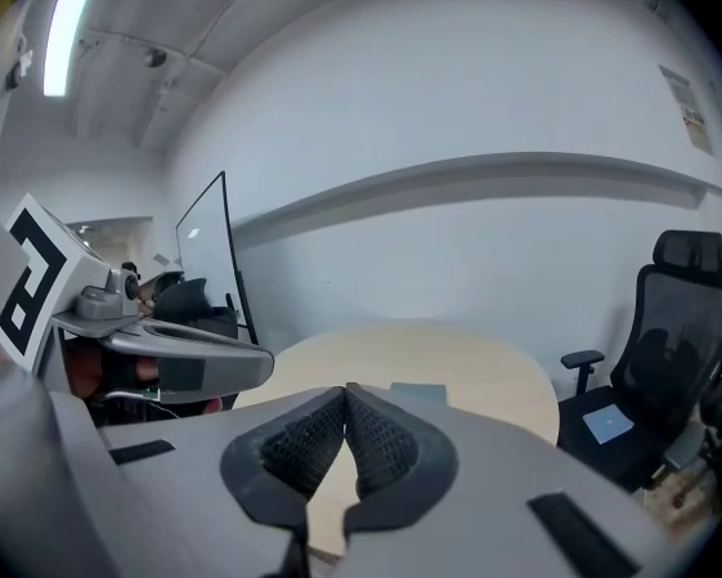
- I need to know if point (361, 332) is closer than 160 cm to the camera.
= yes
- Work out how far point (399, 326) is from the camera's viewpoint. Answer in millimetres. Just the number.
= 1068
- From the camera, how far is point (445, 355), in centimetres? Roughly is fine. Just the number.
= 70
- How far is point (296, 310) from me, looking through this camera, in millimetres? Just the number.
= 1467
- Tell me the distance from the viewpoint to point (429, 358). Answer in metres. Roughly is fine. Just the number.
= 0.71
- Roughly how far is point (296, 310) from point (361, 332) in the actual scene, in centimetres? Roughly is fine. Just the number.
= 66
